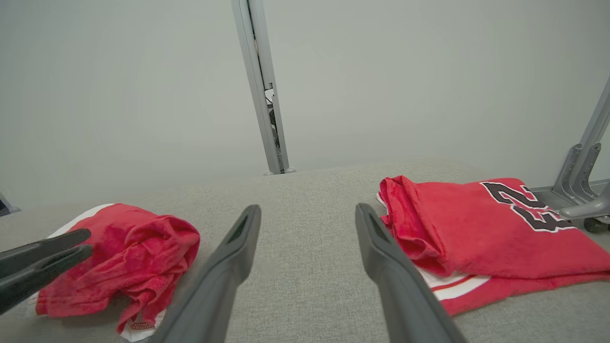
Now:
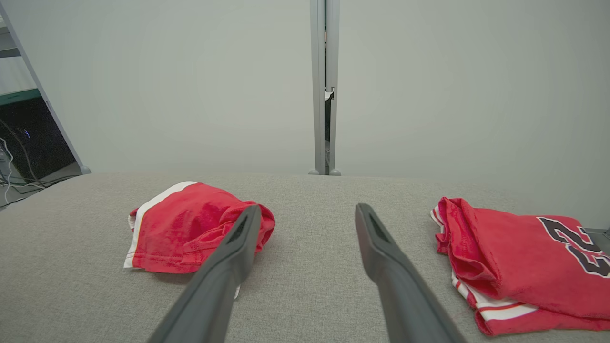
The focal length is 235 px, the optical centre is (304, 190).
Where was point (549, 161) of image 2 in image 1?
[490, 130]
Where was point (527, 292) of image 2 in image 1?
[476, 262]
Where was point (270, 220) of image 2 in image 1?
[192, 233]
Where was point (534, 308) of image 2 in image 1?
[487, 279]
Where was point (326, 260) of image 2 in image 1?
[266, 266]
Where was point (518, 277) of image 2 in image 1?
[464, 248]
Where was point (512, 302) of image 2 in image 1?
[462, 276]
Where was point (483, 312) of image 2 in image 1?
[434, 293]
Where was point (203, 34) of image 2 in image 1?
[121, 43]
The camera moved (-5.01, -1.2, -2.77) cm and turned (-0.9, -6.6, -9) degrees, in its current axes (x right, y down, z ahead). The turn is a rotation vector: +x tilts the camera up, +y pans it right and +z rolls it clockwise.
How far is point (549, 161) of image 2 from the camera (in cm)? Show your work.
Match in image 1: (490, 130)
Lens distortion: too large to triangulate
Estimated depth ≈ 67.7 cm
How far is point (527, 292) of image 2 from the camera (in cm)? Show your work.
Match in image 1: (476, 262)
Lens distortion: too large to triangulate
Estimated depth ≈ 21.2 cm
